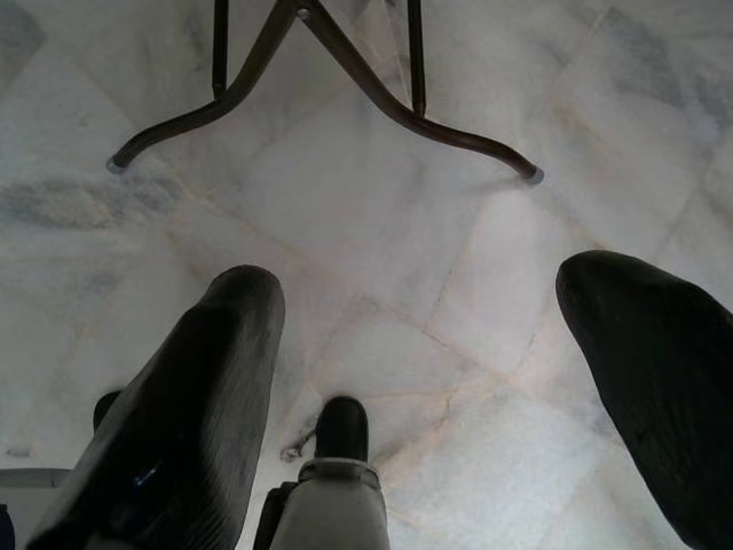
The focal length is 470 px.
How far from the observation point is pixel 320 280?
0.673 metres

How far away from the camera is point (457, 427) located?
25.58 inches

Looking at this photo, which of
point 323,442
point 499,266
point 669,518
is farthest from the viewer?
point 499,266

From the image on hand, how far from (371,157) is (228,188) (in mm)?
219

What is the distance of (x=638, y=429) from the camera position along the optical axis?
0.076 m

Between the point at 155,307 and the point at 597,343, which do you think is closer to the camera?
the point at 597,343

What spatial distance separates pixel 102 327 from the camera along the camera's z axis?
2.152ft

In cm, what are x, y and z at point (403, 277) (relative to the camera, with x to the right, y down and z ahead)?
(5.2, 1.0, 67.7)

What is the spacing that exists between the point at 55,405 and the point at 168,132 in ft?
1.338

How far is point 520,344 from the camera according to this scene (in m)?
0.670

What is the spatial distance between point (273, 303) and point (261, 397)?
0.020m

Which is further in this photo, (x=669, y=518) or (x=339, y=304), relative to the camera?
(x=339, y=304)

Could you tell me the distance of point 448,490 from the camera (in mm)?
638

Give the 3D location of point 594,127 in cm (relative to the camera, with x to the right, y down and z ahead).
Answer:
(36.1, -22.8, 73.4)

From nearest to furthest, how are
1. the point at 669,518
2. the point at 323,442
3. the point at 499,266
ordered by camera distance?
the point at 669,518 < the point at 323,442 < the point at 499,266

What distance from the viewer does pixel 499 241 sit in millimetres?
692

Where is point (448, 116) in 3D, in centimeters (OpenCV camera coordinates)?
(12.5, -24.0, 71.8)

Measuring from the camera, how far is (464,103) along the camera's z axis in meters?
0.724

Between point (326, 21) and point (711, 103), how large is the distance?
2.322 ft

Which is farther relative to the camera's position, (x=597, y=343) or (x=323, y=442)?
(x=323, y=442)

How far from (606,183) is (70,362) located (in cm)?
83.7

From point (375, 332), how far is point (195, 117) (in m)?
0.370

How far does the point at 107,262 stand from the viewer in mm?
669
